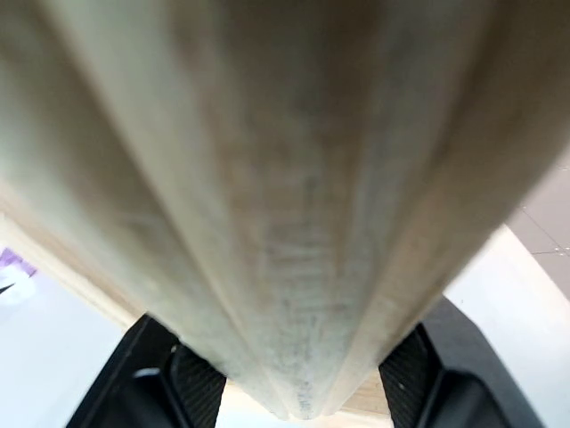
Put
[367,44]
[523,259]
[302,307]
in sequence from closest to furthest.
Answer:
[367,44], [302,307], [523,259]

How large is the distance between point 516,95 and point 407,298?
35mm

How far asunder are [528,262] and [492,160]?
37.3 cm

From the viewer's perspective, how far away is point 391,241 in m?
0.042

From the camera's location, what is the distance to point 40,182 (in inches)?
1.49

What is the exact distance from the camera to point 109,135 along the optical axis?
34 mm

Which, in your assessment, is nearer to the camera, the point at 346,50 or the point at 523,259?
the point at 346,50

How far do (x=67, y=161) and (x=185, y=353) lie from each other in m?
0.043

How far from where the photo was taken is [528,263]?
31.1 cm

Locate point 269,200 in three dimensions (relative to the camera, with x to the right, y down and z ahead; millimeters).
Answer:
(-3, -4, 37)

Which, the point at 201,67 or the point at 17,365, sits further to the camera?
the point at 17,365

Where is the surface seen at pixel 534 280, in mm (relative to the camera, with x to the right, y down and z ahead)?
(260, 52, 289)

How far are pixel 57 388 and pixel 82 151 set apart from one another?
421mm

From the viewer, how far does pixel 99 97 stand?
0.032 m

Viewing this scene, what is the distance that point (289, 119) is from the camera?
3.2 cm

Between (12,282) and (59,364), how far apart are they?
37.1 cm

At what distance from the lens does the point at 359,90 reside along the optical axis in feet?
0.102

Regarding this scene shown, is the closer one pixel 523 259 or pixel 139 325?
pixel 139 325

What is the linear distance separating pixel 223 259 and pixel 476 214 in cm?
3.9

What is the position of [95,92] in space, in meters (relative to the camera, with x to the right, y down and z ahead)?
(-0.023, -0.017, 0.032)

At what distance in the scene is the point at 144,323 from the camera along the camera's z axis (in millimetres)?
61

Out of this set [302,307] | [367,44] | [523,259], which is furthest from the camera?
[523,259]

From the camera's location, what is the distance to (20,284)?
574 millimetres
